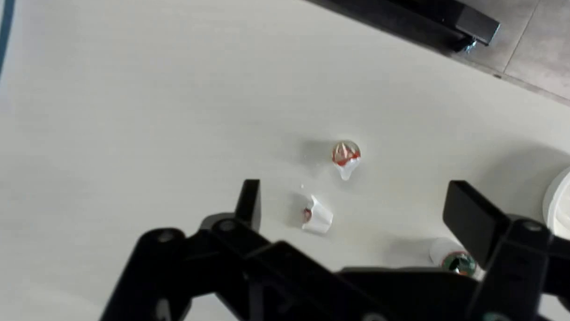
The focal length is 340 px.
By my estimate, the small upright white cup seen at (346, 157) is 39.1 cm from the camera.
Seen from the camera, the tapered white tub seen at (318, 219) lies at a depth of 42.0 cm.
The depth of the surface at (375, 258) is 44.4 cm.
Taking depth into account, the surface at (201, 31) and the small upright white cup seen at (346, 157) are 22.8 cm apart.
The tapered white tub seen at (318, 219) and the surface at (375, 258) sit about 9.7 cm from each other.
The surface at (194, 187) and the surface at (54, 286) are 25.0 cm apart.
The depth of the surface at (194, 187) is 44.4 cm.
Taking depth into account, the surface at (85, 26) and the surface at (515, 165) are 54.8 cm apart.
